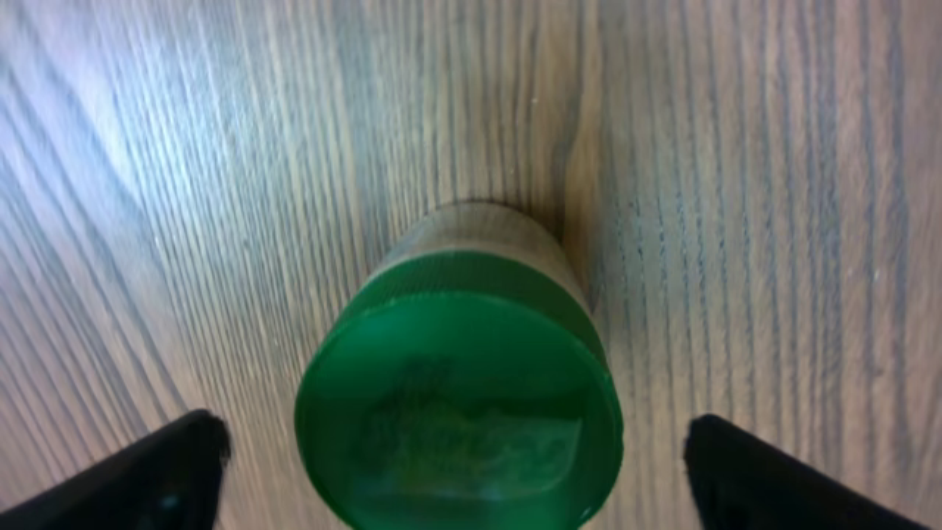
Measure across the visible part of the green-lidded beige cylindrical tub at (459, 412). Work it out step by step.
Actual size ~ 5.5 cm
Edges: (309, 366), (605, 366)
Size in the image = 605 - 309 = 296 px
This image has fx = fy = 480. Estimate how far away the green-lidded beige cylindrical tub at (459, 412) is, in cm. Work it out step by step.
Depth = focal length * actual size / size in the image = 480 * 5.5 / 296 = 8.9 cm
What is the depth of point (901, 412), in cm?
17.7
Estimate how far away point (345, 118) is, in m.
0.16
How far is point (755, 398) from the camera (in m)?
0.18
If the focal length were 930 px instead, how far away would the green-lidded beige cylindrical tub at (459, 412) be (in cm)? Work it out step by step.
Depth = focal length * actual size / size in the image = 930 * 5.5 / 296 = 17.3 cm
